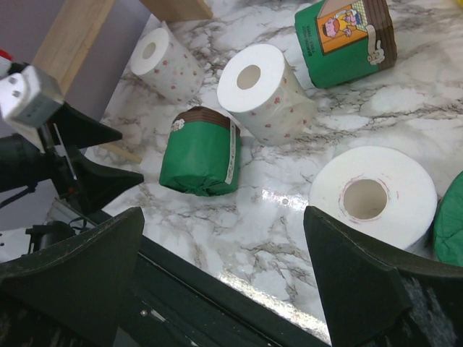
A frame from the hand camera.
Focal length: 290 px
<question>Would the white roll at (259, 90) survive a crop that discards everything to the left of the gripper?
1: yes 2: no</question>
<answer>1</answer>
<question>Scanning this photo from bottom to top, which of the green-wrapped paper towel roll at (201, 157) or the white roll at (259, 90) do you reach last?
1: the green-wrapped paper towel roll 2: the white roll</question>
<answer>2</answer>
